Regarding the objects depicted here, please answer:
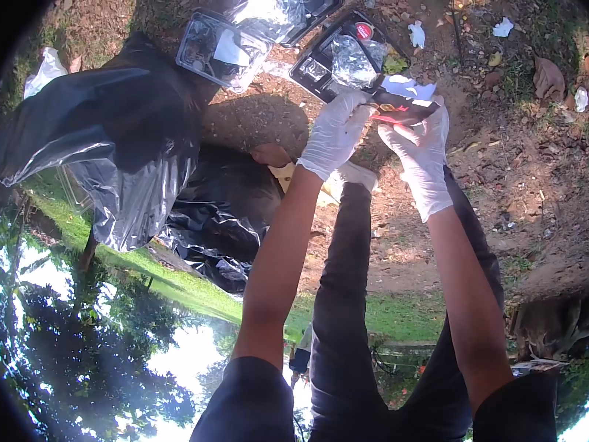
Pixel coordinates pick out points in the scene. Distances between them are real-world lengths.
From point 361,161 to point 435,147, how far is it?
19.45 inches

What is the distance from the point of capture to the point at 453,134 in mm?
526

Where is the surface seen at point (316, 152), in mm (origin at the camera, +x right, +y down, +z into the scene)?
(30, -97, 311)

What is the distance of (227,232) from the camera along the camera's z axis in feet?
2.41

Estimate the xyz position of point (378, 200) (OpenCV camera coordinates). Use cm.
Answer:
(35.5, -9.0, 90.9)

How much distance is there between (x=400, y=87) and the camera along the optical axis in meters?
0.23

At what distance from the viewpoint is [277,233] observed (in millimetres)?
320

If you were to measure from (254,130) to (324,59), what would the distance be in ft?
1.27

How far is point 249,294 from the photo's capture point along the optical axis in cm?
32.5

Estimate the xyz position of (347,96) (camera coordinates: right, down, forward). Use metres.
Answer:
(0.071, -0.177, 0.280)

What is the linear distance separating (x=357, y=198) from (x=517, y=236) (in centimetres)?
94.6

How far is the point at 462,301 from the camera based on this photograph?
0.23 m

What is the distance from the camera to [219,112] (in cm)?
71.5

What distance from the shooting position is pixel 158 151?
376mm

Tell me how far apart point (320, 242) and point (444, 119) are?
38.88 inches

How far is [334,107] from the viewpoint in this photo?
287mm
